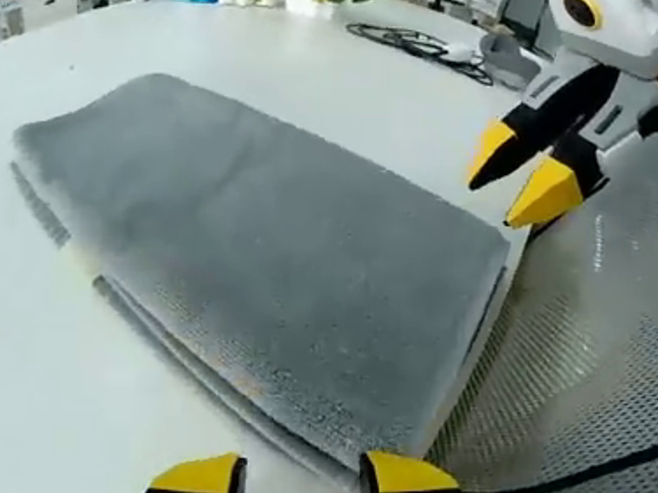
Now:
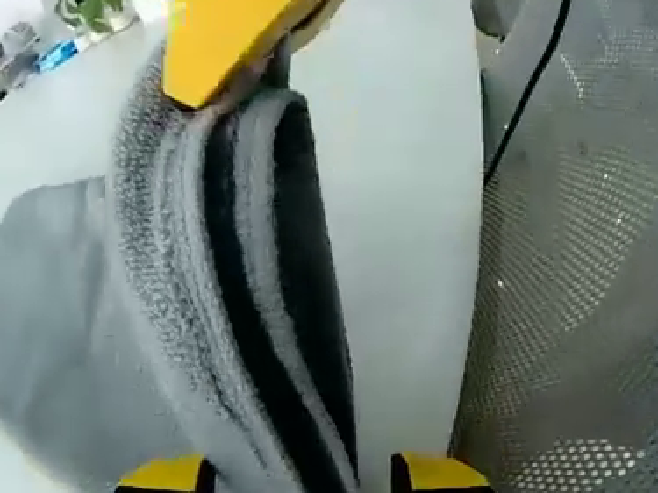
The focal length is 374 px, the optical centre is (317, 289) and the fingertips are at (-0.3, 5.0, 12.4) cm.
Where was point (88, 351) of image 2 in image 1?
[201, 210]
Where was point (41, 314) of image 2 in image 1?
[154, 164]
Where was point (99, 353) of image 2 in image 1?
[213, 216]
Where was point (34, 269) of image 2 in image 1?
[159, 130]
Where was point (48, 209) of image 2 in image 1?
[192, 101]
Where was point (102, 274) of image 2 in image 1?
[242, 169]
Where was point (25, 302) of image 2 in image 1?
[137, 148]
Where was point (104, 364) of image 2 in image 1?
[217, 225]
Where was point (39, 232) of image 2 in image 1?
[175, 110]
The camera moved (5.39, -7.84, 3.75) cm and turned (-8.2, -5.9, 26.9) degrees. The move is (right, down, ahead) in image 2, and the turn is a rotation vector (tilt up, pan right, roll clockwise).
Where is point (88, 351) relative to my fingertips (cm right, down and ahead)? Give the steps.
Match in image 1: (201, 210)
Lens distortion: too large to triangulate
Depth ≈ 16.6 cm
Right of the camera ≈ -11.9 cm
Down from the camera ≈ 3.3 cm
Offset = (right, down, depth) - fingertips = (-11.9, 3.3, 16.6) - (-0.3, 5.0, 12.4) = (-11.6, -1.7, 4.2) cm
Between the fingers? no
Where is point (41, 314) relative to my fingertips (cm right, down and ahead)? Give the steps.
Match in image 1: (154, 164)
Lens distortion: too large to triangulate
Depth ≈ 18.7 cm
Right of the camera ≈ -17.3 cm
Down from the camera ≈ 1.6 cm
Offset = (right, down, depth) - fingertips = (-17.3, 1.6, 18.7) - (-0.3, 5.0, 12.4) = (-17.0, -3.4, 6.3) cm
Between the fingers? no
